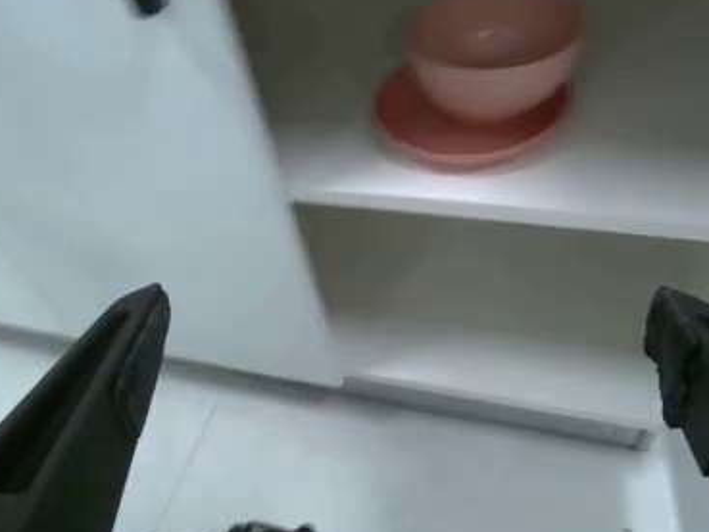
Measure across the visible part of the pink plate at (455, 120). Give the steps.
Real span ≈ 15.0 cm
Edges: (376, 112), (552, 130)
Apparent span = sqrt((552 - 376)^2 + (130 - 112)^2) = 177 px
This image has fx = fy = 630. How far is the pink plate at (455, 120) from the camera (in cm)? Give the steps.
Depth = focal length * real span / apparent span = 630 * 15.0 / 177 = 53.4 cm
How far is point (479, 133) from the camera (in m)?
0.503
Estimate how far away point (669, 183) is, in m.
0.459
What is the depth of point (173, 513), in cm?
81.6
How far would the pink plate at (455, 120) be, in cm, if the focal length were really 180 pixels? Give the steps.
Depth = focal length * real span / apparent span = 180 * 15.0 / 177 = 15.3 cm
